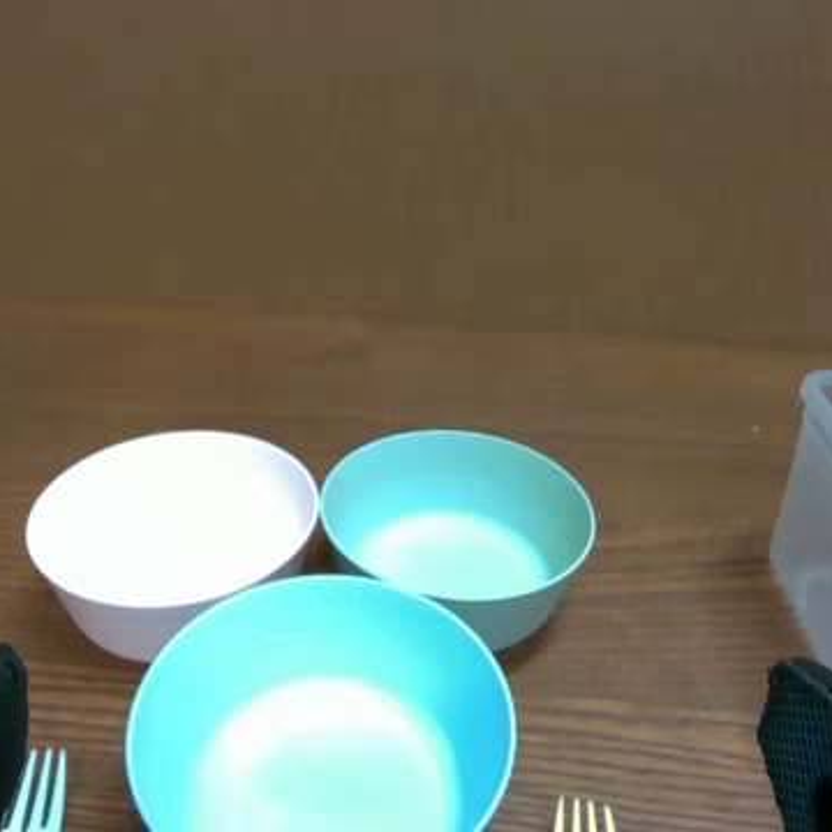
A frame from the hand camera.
<question>What planar move lines the claw up with the blue bowl at pixel (320, 724), no forward motion? No need to be exact.</question>
<answer>left: 3 centimeters; down: 15 centimeters</answer>
<question>The green cup at pixel (458, 516) within 52 centimeters of the fingers' ends?</question>
<answer>yes</answer>
<question>What distance along the pointing axis separates the jaws from the blue bowl at pixel (320, 724)? No need to be exact.</question>
<answer>approximately 13 centimeters</answer>
